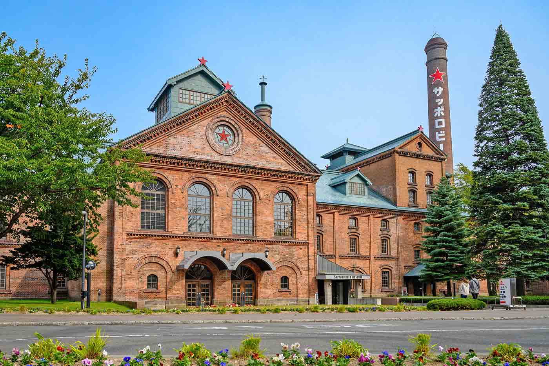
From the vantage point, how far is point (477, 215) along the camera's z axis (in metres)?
39.5

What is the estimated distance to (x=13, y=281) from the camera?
118ft

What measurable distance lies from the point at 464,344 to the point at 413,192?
40.2 meters

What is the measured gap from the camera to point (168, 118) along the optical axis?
114 feet

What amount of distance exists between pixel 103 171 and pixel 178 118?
9767 millimetres

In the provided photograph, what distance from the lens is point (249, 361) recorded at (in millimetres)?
8172

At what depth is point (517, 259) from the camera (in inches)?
1398

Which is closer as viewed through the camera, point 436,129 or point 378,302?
point 378,302

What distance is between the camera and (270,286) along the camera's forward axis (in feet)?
120

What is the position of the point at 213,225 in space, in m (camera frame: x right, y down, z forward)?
(-3.98, 2.77, 35.06)

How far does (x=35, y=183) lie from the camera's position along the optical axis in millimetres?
23156

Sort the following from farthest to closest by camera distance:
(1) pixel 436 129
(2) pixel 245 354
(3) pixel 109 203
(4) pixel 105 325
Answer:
(1) pixel 436 129, (3) pixel 109 203, (4) pixel 105 325, (2) pixel 245 354

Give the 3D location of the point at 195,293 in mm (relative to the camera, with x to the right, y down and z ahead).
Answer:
(-5048, 7030, 34125)

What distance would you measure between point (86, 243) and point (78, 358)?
77.0ft

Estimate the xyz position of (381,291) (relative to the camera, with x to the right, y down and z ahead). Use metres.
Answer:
(9.16, 9.31, 46.03)

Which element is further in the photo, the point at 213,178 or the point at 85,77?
the point at 213,178

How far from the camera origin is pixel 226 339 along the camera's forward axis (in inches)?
489

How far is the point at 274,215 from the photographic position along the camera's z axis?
37875 millimetres

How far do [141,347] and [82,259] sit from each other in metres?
21.5

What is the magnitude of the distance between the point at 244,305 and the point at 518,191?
2019 centimetres

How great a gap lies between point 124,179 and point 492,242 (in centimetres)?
2536

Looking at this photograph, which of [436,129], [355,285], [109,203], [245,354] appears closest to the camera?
[245,354]

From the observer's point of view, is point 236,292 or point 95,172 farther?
point 236,292
